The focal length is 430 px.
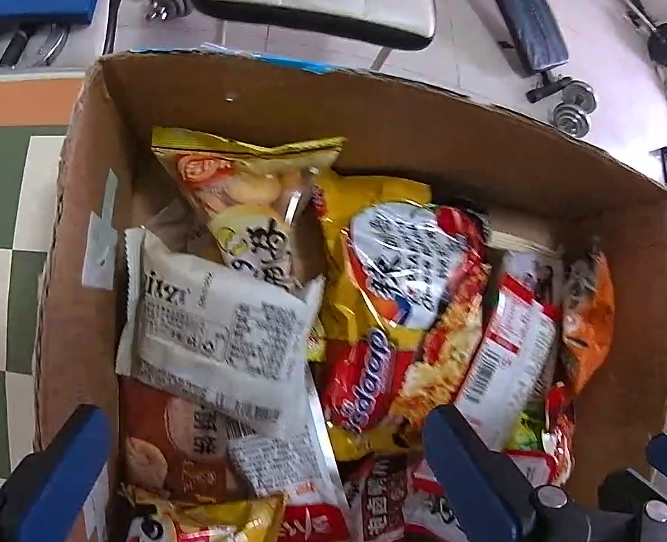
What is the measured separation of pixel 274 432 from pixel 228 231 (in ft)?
0.317

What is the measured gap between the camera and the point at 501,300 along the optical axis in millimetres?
236

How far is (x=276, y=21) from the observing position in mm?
603

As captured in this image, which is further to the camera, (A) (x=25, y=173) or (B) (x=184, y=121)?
(A) (x=25, y=173)

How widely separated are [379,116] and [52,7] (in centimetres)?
55.7

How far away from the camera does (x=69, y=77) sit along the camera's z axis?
215 millimetres

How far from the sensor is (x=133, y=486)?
0.630ft

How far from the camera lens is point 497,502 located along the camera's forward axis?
0.238ft

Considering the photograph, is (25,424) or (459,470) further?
(25,424)

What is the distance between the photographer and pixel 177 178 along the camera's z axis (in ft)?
0.601

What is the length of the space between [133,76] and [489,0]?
65.20 inches

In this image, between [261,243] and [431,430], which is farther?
[261,243]

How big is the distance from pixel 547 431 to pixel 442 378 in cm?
10.3

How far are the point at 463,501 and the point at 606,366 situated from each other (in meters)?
0.247

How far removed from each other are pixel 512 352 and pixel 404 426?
0.258 feet

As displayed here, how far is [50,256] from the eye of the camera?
114 millimetres

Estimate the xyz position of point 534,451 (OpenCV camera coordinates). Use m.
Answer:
(0.130, 0.109, 0.227)

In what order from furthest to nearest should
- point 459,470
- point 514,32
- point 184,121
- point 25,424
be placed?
point 514,32 → point 25,424 → point 184,121 → point 459,470

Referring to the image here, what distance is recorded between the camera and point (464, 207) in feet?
0.830

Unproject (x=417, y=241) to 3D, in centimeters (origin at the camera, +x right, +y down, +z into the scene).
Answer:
(4.6, -1.6, 23.1)

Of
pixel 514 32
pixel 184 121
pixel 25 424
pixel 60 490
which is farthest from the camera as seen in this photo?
pixel 514 32

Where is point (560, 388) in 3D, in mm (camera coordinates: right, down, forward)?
(165, 80, 265)

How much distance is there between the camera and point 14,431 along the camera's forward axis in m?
0.191
